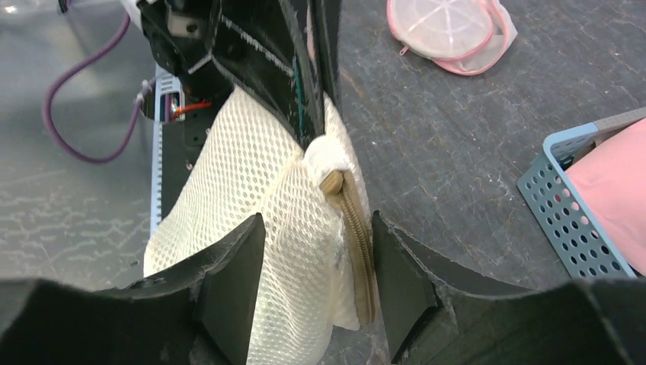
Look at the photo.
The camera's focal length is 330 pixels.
What's the distance to the pink fabric at 606,175 from the camera position?
=> 33 centimeters
Please report the left/right offset of the pink fabric at 606,175 from the gripper.
=> right by 29 centimeters
